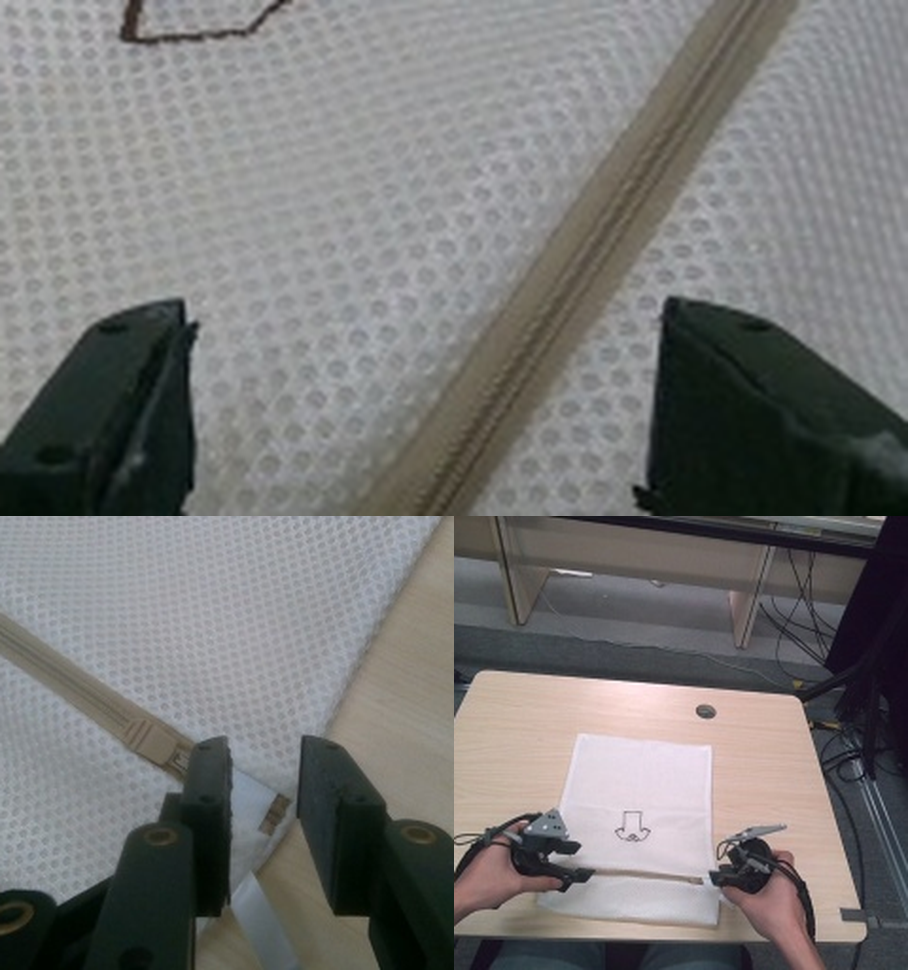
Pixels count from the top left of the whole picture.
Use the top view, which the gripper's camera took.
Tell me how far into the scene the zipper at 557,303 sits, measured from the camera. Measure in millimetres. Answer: 157 millimetres
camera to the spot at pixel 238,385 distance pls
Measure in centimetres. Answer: 12.8 centimetres
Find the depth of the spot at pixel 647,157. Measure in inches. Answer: 7.0 inches
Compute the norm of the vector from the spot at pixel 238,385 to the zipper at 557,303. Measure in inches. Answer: 2.2 inches
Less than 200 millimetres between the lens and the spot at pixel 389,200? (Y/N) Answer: Y
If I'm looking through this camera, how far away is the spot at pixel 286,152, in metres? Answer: 0.165 metres
